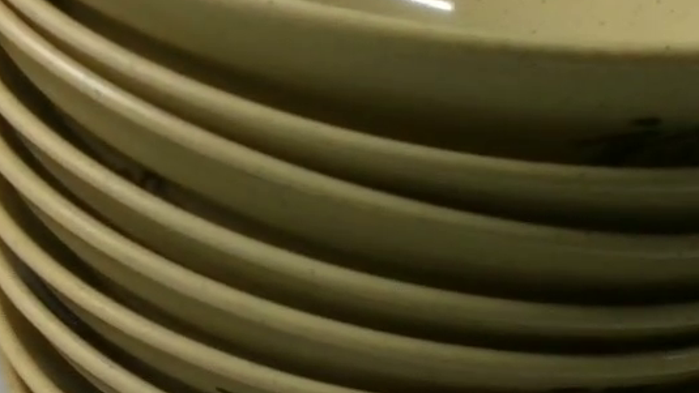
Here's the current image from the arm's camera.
Could you tell me how far apart pixel (358, 220) and pixel (161, 203) really are (centimetres)? Just the number. 3.5
Which object, pixel (661, 351) or pixel (80, 320), has more distance to the camera? pixel (80, 320)
In this picture, how far from the camera is pixel (558, 290) (centimetres)? Just the number. 19.0
the depth at pixel (106, 286) (centimetres)? Just the number. 22.1
Estimate the real-world distance between pixel (661, 351) and pixel (521, 293). (Unit: centimetres) Just the number. 2.9
Can you tell how far pixel (358, 220) is from the camera (centimetres)? Just the number. 18.3
Need depth of pixel (161, 203) from the camera. (Unit: centimetres) Just the number. 19.8
Pixel (521, 293) — depth (centimetres)? Just the number. 19.0
